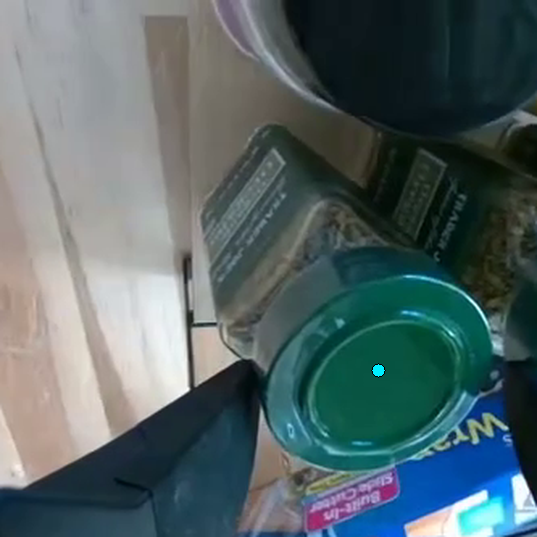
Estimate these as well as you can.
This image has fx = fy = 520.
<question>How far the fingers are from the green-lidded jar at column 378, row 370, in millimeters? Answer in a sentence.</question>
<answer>From the end effector fingertips to the green-lidded jar at column 378, row 370 it is 15 mm.</answer>
